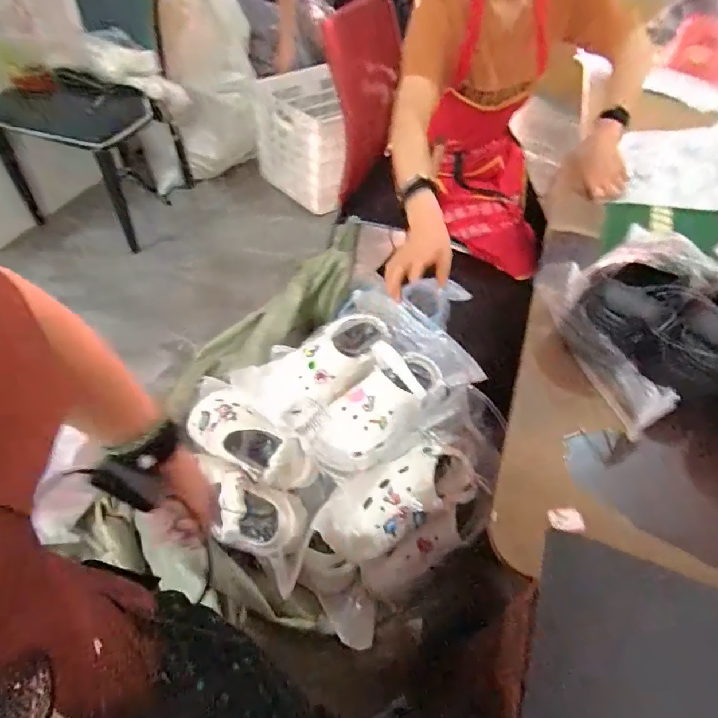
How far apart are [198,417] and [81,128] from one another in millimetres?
1182

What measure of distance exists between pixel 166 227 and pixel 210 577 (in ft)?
4.863

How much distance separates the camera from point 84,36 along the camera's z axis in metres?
1.339

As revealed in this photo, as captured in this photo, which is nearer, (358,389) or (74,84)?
(358,389)

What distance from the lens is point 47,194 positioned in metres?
1.698

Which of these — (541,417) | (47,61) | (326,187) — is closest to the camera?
(541,417)

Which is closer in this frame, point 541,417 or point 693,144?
point 541,417

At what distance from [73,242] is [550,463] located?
1.800 metres

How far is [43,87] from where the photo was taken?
1.338 m

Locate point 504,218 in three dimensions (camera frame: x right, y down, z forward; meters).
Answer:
(0.364, -0.351, 1.127)

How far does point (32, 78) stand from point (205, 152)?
2.092 ft

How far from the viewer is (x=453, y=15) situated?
30.33 inches

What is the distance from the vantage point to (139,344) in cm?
139.4

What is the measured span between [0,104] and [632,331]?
177.8cm

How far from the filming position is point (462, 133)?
3.316ft

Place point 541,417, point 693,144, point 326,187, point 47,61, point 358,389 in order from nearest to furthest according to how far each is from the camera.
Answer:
1. point 541,417
2. point 358,389
3. point 693,144
4. point 47,61
5. point 326,187

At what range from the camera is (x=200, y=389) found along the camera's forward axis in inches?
34.62

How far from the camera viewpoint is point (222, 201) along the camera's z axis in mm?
1909

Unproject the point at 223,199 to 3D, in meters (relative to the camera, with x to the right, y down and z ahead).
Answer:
(-0.579, -0.680, 1.922)

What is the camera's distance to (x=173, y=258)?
5.462 ft

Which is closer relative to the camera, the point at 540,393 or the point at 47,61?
the point at 540,393

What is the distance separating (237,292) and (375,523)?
111.8 centimetres

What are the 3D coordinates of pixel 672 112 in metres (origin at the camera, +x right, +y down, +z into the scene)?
(0.836, -0.656, 1.198)
